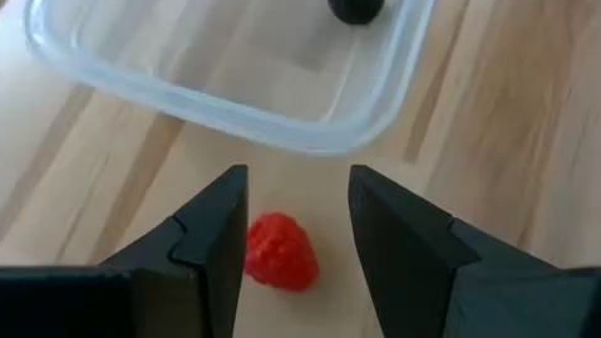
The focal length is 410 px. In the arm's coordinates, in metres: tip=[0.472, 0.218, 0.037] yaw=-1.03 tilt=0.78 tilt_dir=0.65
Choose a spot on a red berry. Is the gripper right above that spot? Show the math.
Red berry: at (279, 251)
Where the gripper would land: (310, 215)
Error right in the picture ~ -0.010 m
Error up in the picture ~ -0.014 m
Picture right, in the arm's axes = (cos(yaw), sin(yaw)) = (cos(-1.03), sin(-1.03)) = (0.515, -0.857)
Picture up, in the arm's axes = (-sin(yaw), cos(yaw)) = (0.857, 0.515)
Move = error right * picture right + error up * picture up = -0.010 * (0.515, -0.857) + (-0.014) * (0.857, 0.515) = (-0.017, 0.001) m
New position = tip + move = (0.472, 0.218) + (-0.017, 0.001) = (0.455, 0.219) m
Length of the move = sqrt((-0.017)**2 + 0.001**2) = 0.017 m
Lined up (within 0.02 m)? 0.017 < 0.02, so yes
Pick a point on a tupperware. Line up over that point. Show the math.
Tupperware: at (230, 118)
Where the gripper would land: (310, 215)
Error right in the picture ~ -0.031 m
Error up in the picture ~ 0.040 m
Picture right, in the arm's axes = (cos(yaw), sin(yaw)) = (cos(-1.03), sin(-1.03)) = (0.515, -0.857)
Picture up, in the arm's axes = (-sin(yaw), cos(yaw)) = (0.857, 0.515)
Move = error right * picture right + error up * picture up = -0.031 * (0.515, -0.857) + 0.040 * (0.857, 0.515) = (0.018, 0.047) m
New position = tip + move = (0.472, 0.218) + (0.018, 0.047) = (0.490, 0.265) m
Length of the move = sqrt(0.018**2 + 0.047**2) = 0.050 m
Lined up before moving (within 0.02 m)? 0.050 >= 0.02, so no
